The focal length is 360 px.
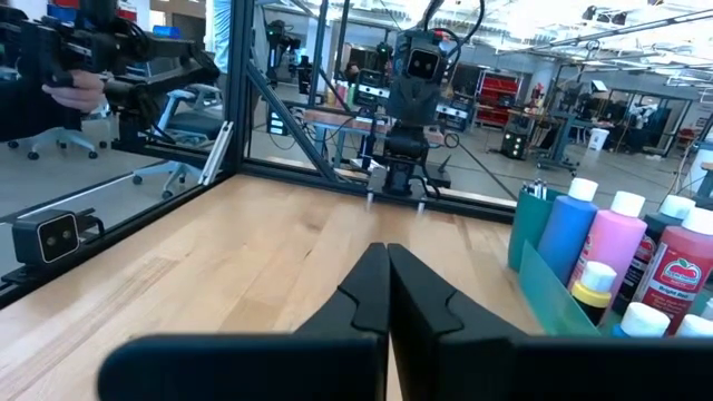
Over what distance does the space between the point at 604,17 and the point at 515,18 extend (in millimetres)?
984

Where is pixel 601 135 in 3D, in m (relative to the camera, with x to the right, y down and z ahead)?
(3.252, -0.834, 4.737)

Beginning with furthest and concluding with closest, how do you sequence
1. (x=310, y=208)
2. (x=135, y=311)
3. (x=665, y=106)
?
(x=665, y=106)
(x=310, y=208)
(x=135, y=311)

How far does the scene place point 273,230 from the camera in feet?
1.816

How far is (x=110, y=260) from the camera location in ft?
1.357

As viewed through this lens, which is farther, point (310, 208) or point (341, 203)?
point (341, 203)

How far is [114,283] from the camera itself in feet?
1.233

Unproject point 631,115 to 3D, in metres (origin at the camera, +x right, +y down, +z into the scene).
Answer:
(3.541, -1.066, 4.590)

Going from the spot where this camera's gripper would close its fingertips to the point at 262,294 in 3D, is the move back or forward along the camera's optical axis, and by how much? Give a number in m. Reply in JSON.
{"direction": "forward", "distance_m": 0.290}

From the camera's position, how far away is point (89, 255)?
1.392 ft

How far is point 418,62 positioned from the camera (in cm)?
55.0

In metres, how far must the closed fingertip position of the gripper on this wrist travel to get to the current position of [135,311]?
0.332

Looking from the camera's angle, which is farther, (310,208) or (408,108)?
(310,208)

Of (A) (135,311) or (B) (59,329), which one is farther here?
(A) (135,311)

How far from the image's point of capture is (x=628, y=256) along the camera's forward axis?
41.0 cm

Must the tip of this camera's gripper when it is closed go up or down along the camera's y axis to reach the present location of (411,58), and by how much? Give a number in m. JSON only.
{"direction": "up", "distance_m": 0.232}

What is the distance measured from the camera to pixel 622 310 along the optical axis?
473mm

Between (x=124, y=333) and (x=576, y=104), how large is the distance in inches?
218.52

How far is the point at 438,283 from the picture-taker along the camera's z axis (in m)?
0.079

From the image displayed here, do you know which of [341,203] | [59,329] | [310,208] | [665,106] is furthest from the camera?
[665,106]

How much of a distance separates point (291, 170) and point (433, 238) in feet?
1.202

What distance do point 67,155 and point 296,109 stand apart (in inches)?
93.94

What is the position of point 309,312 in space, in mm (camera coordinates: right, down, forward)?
(-48, 120, 383)

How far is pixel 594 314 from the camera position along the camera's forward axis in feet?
1.185

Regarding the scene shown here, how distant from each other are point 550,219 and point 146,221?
0.554 metres

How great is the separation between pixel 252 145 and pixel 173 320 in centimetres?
55.1

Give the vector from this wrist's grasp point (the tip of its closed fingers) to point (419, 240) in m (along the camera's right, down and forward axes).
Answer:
(0.097, 0.050, 0.493)
